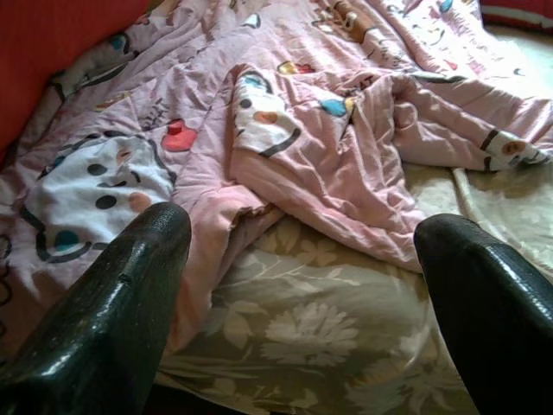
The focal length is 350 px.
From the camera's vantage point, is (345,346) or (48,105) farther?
(48,105)

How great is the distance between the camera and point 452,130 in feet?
1.888

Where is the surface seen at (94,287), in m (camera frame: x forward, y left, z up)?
(0.061, 0.033, -0.014)

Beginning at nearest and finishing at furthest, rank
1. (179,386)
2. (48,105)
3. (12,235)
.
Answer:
1. (12,235)
2. (179,386)
3. (48,105)

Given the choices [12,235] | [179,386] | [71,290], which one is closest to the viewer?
[71,290]

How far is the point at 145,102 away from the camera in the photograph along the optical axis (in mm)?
532

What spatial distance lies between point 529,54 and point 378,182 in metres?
0.865

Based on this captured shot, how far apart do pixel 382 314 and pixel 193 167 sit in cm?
29.4

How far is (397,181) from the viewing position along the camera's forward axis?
0.509 m

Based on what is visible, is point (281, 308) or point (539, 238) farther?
point (539, 238)

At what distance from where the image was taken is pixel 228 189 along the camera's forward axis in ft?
1.320

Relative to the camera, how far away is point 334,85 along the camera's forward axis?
62.9cm

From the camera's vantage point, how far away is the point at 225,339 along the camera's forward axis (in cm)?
40.0

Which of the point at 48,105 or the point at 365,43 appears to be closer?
the point at 48,105

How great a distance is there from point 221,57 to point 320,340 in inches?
20.10

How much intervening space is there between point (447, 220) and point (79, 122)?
558 mm

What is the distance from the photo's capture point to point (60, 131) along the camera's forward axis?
504 millimetres

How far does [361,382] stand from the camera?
429 mm

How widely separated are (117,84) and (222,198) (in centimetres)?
37.2

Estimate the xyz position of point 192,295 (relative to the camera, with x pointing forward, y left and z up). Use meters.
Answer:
(0.334, 0.083, -0.086)

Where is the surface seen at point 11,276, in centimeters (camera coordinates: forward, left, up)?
(37.1, 28.8, -7.6)

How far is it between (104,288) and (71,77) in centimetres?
67.2

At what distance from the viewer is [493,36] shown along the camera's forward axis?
3.447ft
